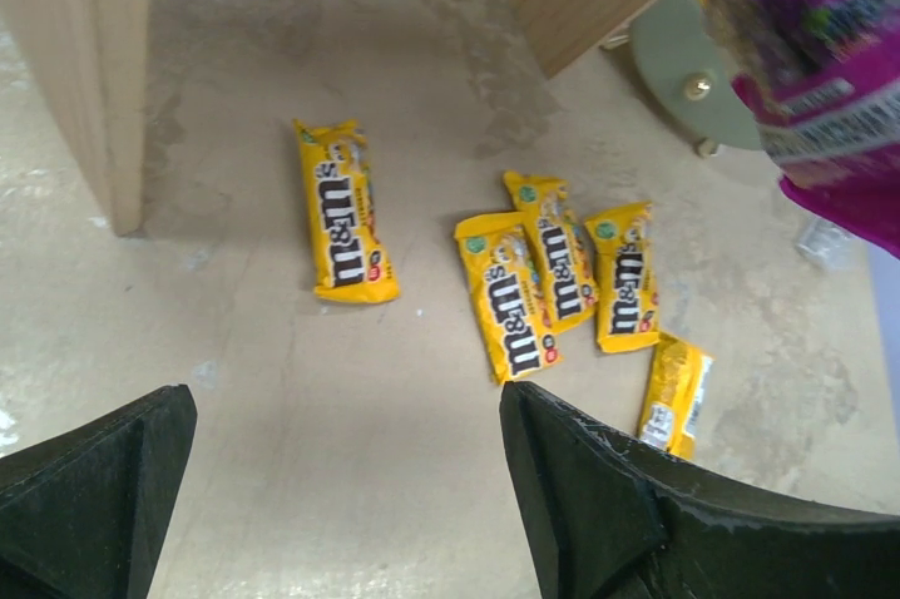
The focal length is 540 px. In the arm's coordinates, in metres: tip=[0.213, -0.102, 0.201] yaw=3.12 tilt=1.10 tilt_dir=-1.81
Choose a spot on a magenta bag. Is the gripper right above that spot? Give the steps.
Magenta bag: pixel (840, 124)
Going straight down, the gripper lands at: (233, 411)
Gap right in the image: about 0.097 m
Gap up in the image: about 0.063 m
Image right, in the arm's axes = (cos(yaw), sin(yaw)) = (cos(3.12), sin(3.12)) = (-1.000, 0.022)
Image up, in the arm's axes = (-sin(yaw), cos(yaw)) = (-0.022, -1.000)
Move = gap right * image right + gap up * image up = 0.097 * (-1.000, 0.022) + 0.063 * (-0.022, -1.000) = (-0.098, -0.061) m
Target = tip + move = (0.213, -0.102) + (-0.098, -0.061) = (0.115, -0.163) m
Distance to move = sqrt((-0.098)^2 + (-0.061)^2) = 0.115 m
Lined up (within 0.02 m)? 0.115 >= 0.02, so no
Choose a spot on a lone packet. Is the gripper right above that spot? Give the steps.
Lone packet: pixel (345, 212)
Going straight down, the gripper lands at: (233, 411)
Gap right in the image: about 0.058 m
Gap up in the image: about 0.124 m
Image right, in the arm's axes = (cos(yaw), sin(yaw)) = (cos(3.12), sin(3.12)) = (-1.000, 0.022)
Image up, in the arm's axes = (-sin(yaw), cos(yaw)) = (-0.022, -1.000)
Move = gap right * image right + gap up * image up = 0.058 * (-1.000, 0.022) + 0.124 * (-0.022, -1.000) = (-0.061, -0.123) m
Target = tip + move = (0.213, -0.102) + (-0.061, -0.123) = (0.152, -0.225) m
Distance to move = sqrt((-0.061)^2 + (-0.123)^2) = 0.137 m
Lined up (within 0.02 m)? 0.137 >= 0.02, so no
